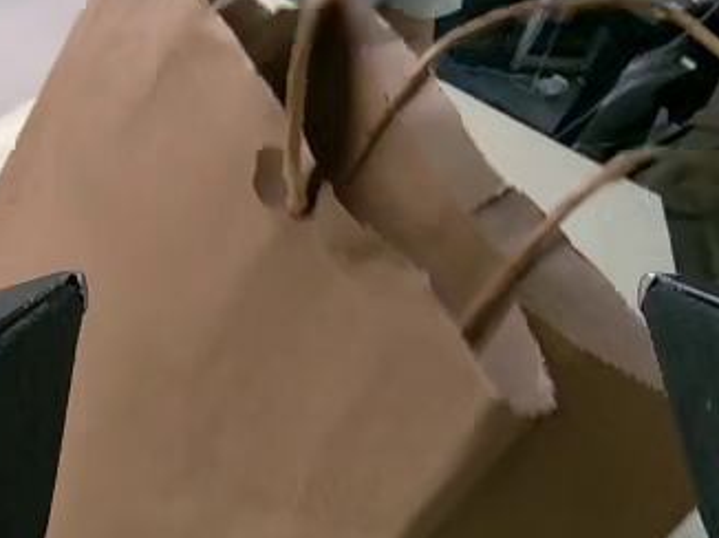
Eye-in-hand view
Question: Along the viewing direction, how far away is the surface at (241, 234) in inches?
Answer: 6.5 inches.

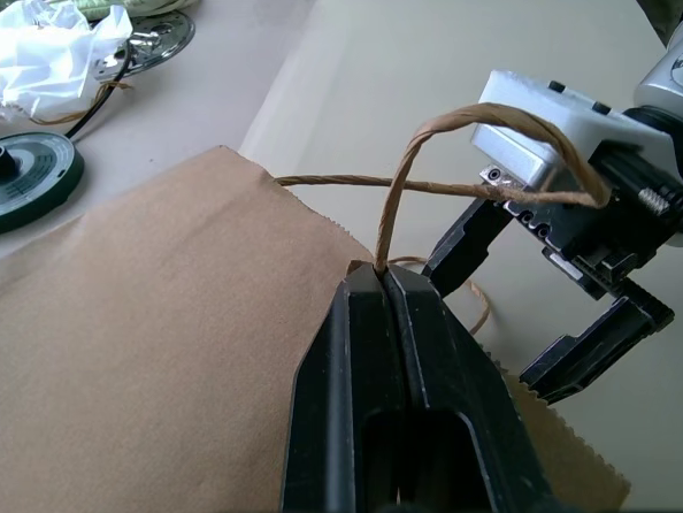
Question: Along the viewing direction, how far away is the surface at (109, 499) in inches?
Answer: 3.5 inches.

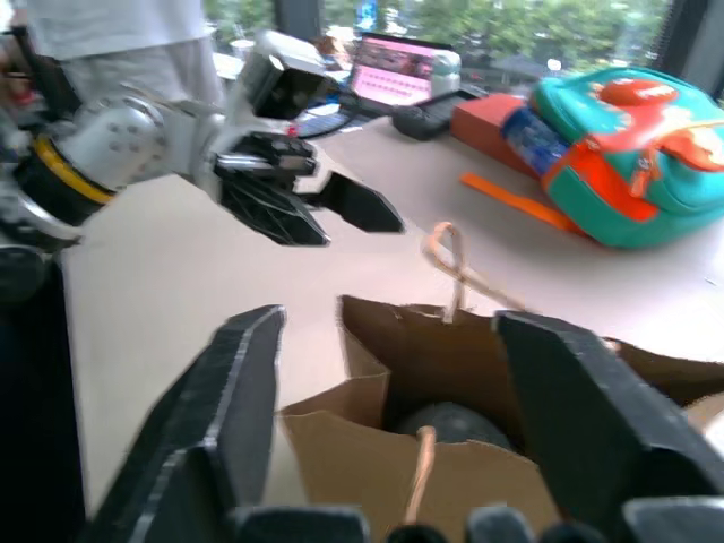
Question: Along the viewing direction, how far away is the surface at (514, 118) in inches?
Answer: 20.8 inches.

